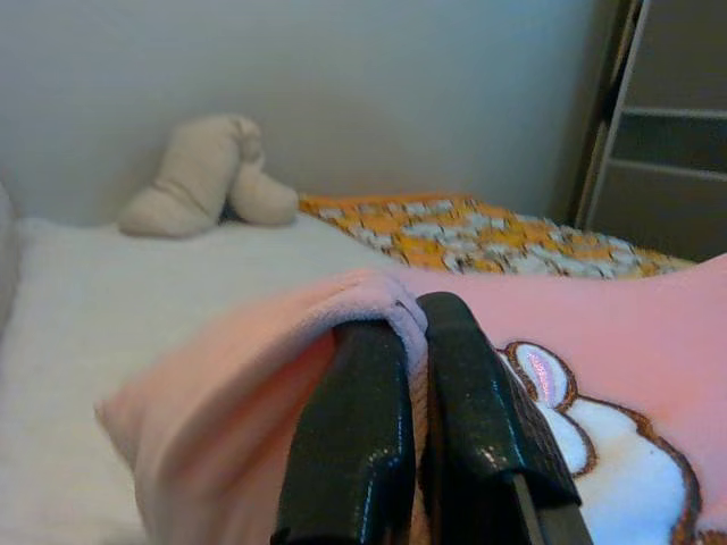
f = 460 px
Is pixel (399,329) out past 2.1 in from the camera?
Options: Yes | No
Yes
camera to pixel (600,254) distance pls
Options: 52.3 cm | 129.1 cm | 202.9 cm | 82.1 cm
129.1 cm
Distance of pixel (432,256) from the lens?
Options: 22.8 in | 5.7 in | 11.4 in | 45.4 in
45.4 in
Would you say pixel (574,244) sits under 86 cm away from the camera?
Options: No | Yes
No
